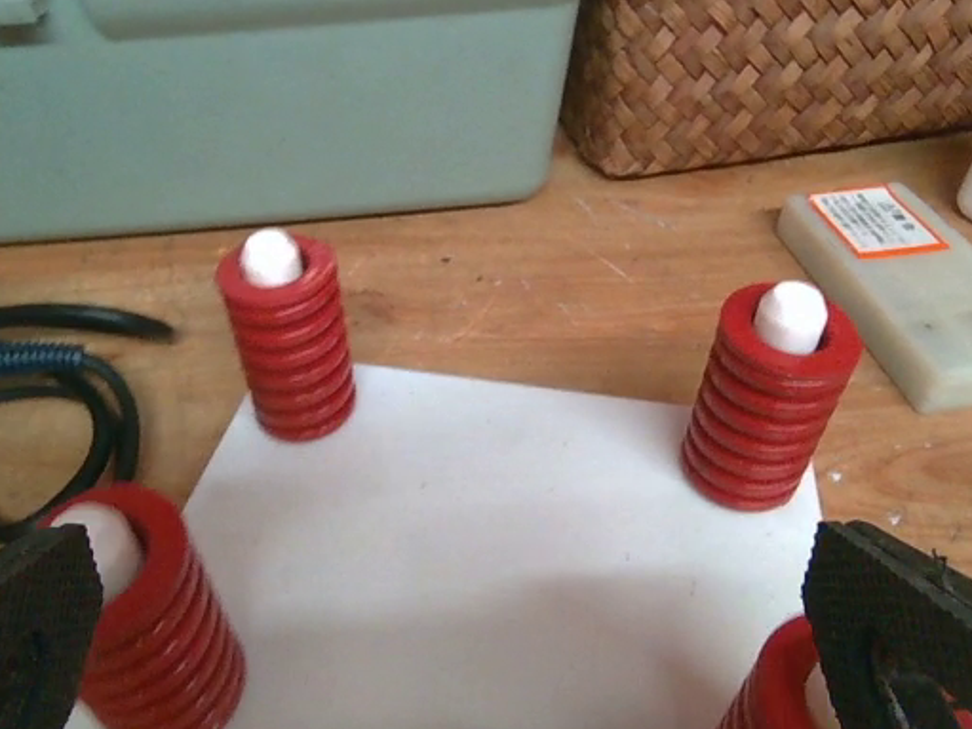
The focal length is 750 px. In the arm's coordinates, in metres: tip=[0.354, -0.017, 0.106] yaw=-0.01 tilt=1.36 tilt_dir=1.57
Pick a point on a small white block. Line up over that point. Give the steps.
Small white block: at (917, 280)
Spot straight below the gripper: below the picture
Gap right in the picture ≈ 0.152 m
Gap up in the picture ≈ 0.142 m
Picture right, in the arm's axes = (cos(yaw), sin(yaw)) = (cos(-0.01), sin(-0.01)) = (1.000, -0.010)
Picture up, in the arm's axes = (-sin(yaw), cos(yaw)) = (0.010, 1.000)
Move = gap right * picture right + gap up * picture up = 0.152 * (1.000, -0.010) + 0.142 * (0.010, 1.000) = (0.153, 0.140) m
Goal = tip + move = (0.354, -0.017) + (0.153, 0.140) = (0.507, 0.123) m
Distance to move = sqrt(0.153^2 + 0.140^2) = 0.207 m
Lined up before the move (within 0.02 m)? 0.207 >= 0.02, so no
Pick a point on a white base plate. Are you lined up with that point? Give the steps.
White base plate: at (489, 537)
Spot straight below the gripper: below the picture
Gap right in the picture ≈ 0.006 m
Gap up in the picture ≈ 0.053 m
Picture right, in the arm's axes = (cos(yaw), sin(yaw)) = (cos(-0.01), sin(-0.01)) = (1.000, -0.010)
Picture up, in the arm's axes = (-sin(yaw), cos(yaw)) = (0.010, 1.000)
Move = gap right * picture right + gap up * picture up = 0.006 * (1.000, -0.010) + 0.053 * (0.010, 1.000) = (0.007, 0.053) m
Goal = tip + move = (0.354, -0.017) + (0.007, 0.053) = (0.361, 0.036) m
Distance to move = sqrt(0.007^2 + 0.053^2) = 0.053 m
Lined up (within 0.02 m)? 0.053 >= 0.02, so no
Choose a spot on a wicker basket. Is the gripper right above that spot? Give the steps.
Wicker basket: at (794, 61)
Spot straight below the gripper: below the picture
Gap right in the picture ≈ 0.138 m
Gap up in the picture ≈ 0.238 m
Picture right, in the arm's axes = (cos(yaw), sin(yaw)) = (cos(-0.01), sin(-0.01)) = (1.000, -0.010)
Picture up, in the arm's axes = (-sin(yaw), cos(yaw)) = (0.010, 1.000)
Move = gap right * picture right + gap up * picture up = 0.138 * (1.000, -0.010) + 0.238 * (0.010, 1.000) = (0.140, 0.237) m
Goal = tip + move = (0.354, -0.017) + (0.140, 0.237) = (0.494, 0.220) m
Distance to move = sqrt(0.140^2 + 0.237^2) = 0.275 m
Lined up (within 0.02 m)? 0.275 >= 0.02, so no
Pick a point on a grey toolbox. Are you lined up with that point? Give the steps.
Grey toolbox: at (204, 4)
Spot straight below the gripper: below the picture
Gap right in the picture ≈ -0.076 m
Gap up in the picture ≈ 0.183 m
Picture right, in the arm's axes = (cos(yaw), sin(yaw)) = (cos(-0.01), sin(-0.01)) = (1.000, -0.010)
Picture up, in the arm's axes = (-sin(yaw), cos(yaw)) = (0.010, 1.000)
Move = gap right * picture right + gap up * picture up = -0.076 * (1.000, -0.010) + 0.183 * (0.010, 1.000) = (-0.074, 0.184) m
Goal = tip + move = (0.354, -0.017) + (-0.074, 0.184) = (0.280, 0.167) m
Distance to move = sqrt((-0.074)^2 + 0.184^2) = 0.198 m
Lined up (within 0.02 m)? 0.198 >= 0.02, so no
